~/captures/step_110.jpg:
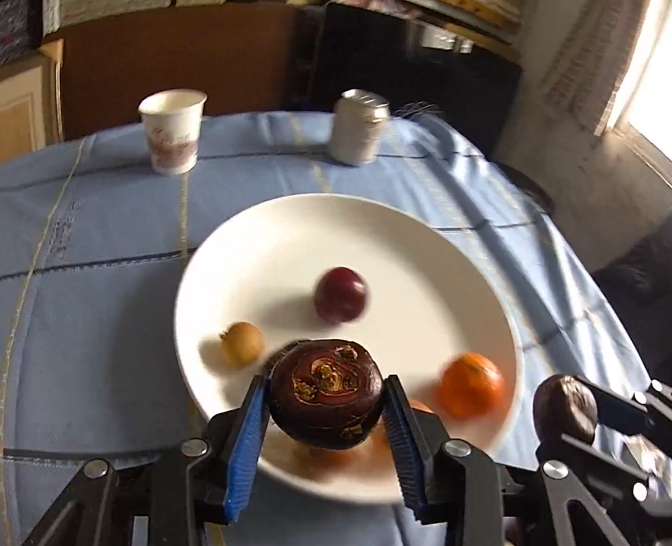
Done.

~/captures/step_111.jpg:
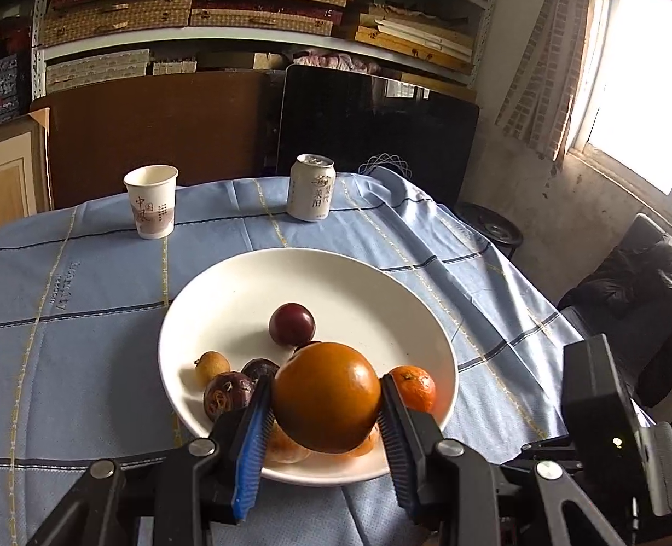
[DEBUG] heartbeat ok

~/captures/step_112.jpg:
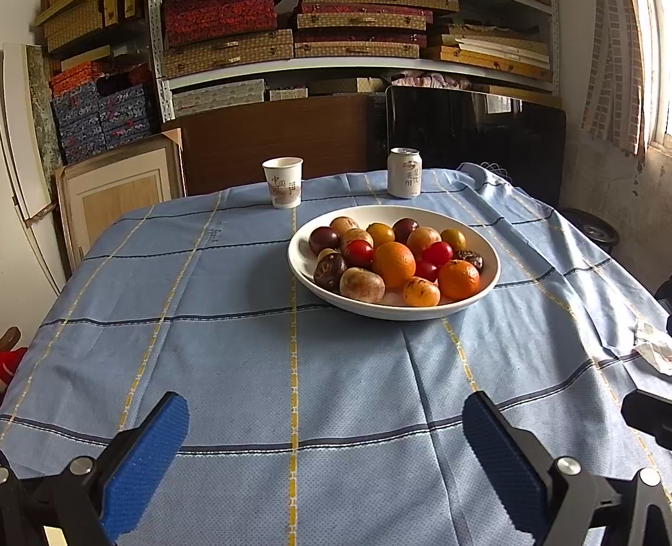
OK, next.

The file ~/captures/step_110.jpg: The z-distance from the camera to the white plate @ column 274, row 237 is 279 mm.
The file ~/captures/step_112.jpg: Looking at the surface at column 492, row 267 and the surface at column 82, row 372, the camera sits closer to the surface at column 82, row 372.
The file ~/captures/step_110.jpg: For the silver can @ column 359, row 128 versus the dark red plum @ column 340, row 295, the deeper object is the silver can.
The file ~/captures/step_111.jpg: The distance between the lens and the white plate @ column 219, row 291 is 314 mm.
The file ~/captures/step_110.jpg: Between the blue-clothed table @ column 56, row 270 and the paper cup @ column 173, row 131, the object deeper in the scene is the paper cup.
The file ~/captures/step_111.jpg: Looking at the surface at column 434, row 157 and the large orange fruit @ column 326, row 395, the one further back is the surface at column 434, row 157.
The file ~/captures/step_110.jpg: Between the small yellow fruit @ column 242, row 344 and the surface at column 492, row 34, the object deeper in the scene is the surface at column 492, row 34.
